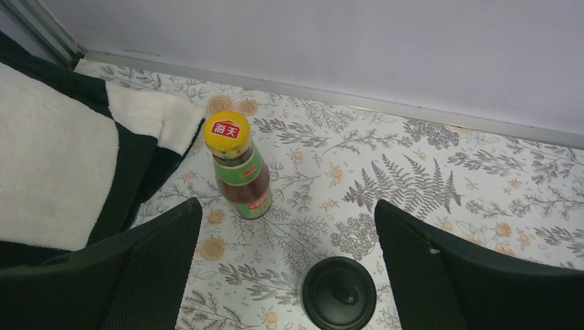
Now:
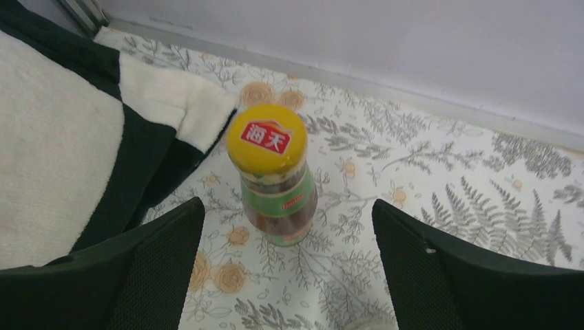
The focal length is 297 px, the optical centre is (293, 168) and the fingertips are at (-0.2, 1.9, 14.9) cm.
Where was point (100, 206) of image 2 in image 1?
[109, 199]
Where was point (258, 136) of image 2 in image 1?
[221, 129]
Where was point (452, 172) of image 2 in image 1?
[375, 151]
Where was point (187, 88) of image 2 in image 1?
[162, 105]
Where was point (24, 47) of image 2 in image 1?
[43, 85]
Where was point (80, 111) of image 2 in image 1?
[88, 129]
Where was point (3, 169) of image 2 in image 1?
[44, 171]
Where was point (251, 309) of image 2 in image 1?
[231, 270]
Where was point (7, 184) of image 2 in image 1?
[48, 182]
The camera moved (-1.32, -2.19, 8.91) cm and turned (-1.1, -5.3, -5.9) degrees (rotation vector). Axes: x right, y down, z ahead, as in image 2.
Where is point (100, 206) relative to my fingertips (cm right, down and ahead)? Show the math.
Same point in image 1: (109, 199)
Lens distortion: small
Corrected for the turn = (109, 199) rotated by (1.1, 5.3, 5.9) degrees = (143, 175)
Disparity in x = 143 - 100 = 43 px
Pixels from centre = 143 - 293 = -150 px
Depth = (focal length * move right - pixels from centre * move ahead) / disparity = (297 * (-1.32) - (-150) * 8.91) / 43 = (-392.04 - (-1336.5)) / 43 = 944.46 / 43 = 22.0 cm
Right of the camera ~ -14.5 cm
Down from the camera ~ 2.9 cm
From the fingertips = (right, down, depth) - fingertips = (-14.5, 2.9, 22.0) - (-0.2, 1.9, 14.9) = (-14.3, 1.0, 7.1) cm
Would closing now pinch that exact spot? no
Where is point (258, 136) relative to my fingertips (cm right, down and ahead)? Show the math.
Same point in image 1: (221, 129)
Lens distortion: small
Corrected for the turn = (221, 129) rotated by (1.1, 5.3, 5.9) degrees = (254, 118)
Disparity in y = 118 - 136 = -18 px
Pixels from centre = 118 - 168 = -50 px
Depth = (focal length * move down - pixels from centre * move ahead) / disparity = (297 * (-2.19) - (-50) * 8.91) / (-18) = (-650.43 - (-445.5)) / (-18) = -204.93 / (-18) = 11.4 cm
Right of the camera = (x - centre x) * depth / focal length = (258 - 293) * 11.4 / 297 = -1.3 cm
Down from the camera = (y - centre y) * depth / focal length = (136 - 168) * 11.4 / 297 = -1.2 cm
From the fingertips = (right, down, depth) - fingertips = (-1.3, -1.2, 11.4) - (-0.2, 1.9, 14.9) = (-1.1, -3.1, -3.5) cm
Would closing now pinch that exact spot? no
